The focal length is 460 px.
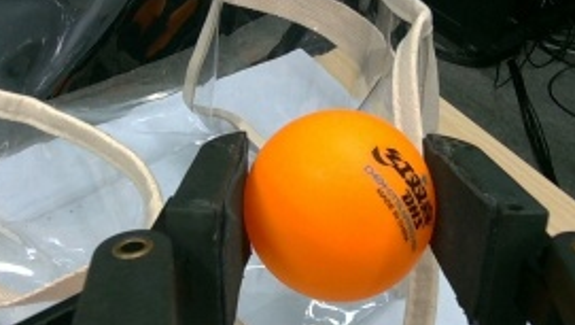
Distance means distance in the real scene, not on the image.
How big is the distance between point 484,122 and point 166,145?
1.206 meters

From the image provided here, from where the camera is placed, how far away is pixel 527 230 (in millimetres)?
68

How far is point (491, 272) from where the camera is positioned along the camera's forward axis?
71mm

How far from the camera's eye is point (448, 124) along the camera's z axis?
18.36 inches

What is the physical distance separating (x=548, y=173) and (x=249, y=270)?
118.0 cm

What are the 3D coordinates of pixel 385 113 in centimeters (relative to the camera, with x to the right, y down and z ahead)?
(3.7, -1.9, 17.6)

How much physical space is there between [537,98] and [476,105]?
0.715 feet

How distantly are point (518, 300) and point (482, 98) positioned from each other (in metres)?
1.502

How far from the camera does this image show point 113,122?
15.88 inches

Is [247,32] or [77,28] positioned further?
[247,32]

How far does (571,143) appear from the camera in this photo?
133.0 cm

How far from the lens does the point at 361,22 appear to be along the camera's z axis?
0.270 m

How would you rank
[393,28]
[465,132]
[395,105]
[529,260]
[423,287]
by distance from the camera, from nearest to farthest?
[529,260] < [423,287] < [395,105] < [393,28] < [465,132]

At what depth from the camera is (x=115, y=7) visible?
0.275 m

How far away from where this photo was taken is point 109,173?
0.378 m

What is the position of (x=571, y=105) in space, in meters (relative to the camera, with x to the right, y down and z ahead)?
(0.911, -0.183, 1.440)

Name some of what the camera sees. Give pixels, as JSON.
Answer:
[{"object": "ball", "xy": [338, 202]}]

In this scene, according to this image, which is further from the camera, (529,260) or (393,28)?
(393,28)
